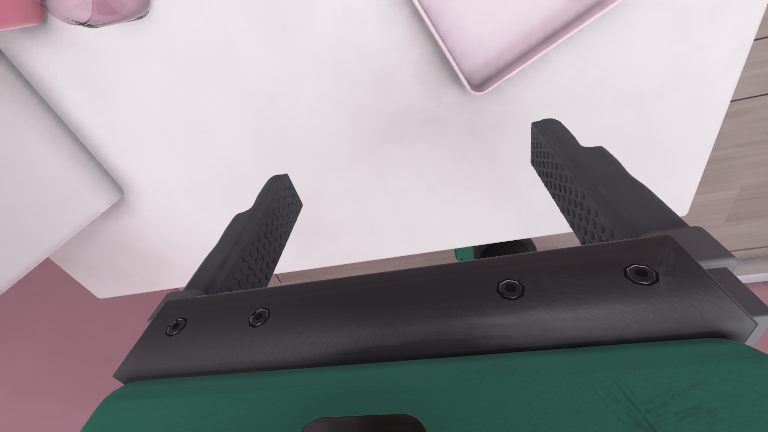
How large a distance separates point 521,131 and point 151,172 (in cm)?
50.5

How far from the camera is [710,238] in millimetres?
68

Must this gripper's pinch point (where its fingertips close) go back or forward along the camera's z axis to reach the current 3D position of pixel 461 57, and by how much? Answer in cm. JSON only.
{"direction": "forward", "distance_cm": 19.2}

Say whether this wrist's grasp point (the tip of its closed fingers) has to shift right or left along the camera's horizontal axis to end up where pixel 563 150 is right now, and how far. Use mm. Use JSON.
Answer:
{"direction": "right", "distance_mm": 52}

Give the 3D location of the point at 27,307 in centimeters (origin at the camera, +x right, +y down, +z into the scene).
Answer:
(-118.3, 30.4, 107.0)

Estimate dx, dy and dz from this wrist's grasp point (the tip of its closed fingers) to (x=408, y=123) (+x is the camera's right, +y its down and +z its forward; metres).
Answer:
(0.020, -0.090, 0.243)

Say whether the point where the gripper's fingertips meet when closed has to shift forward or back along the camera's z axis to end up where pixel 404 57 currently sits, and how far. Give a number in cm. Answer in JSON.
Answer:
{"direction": "forward", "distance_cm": 19.8}

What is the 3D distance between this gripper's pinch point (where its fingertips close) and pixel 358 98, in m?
0.26

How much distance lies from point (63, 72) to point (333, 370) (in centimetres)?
53.0

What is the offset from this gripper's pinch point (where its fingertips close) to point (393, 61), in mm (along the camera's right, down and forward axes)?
(1, -146, 201)

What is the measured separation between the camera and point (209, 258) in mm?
113

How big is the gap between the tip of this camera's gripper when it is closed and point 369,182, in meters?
0.30

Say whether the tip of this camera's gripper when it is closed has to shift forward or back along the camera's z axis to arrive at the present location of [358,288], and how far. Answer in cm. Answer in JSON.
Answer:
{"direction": "back", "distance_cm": 8.4}

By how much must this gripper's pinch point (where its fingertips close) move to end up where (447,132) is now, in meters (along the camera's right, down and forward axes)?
(0.069, -0.081, 0.247)

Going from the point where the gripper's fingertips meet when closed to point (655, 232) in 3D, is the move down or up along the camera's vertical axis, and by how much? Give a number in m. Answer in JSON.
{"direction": "down", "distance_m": 0.026}

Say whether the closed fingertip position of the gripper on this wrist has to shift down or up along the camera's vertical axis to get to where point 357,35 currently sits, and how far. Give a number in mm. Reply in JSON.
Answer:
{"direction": "up", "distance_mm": 167}

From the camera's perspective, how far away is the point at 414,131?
0.40 m

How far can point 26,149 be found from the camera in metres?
0.38

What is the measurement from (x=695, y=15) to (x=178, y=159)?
61.0 cm

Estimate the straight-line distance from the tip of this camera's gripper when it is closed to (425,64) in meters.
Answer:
0.25
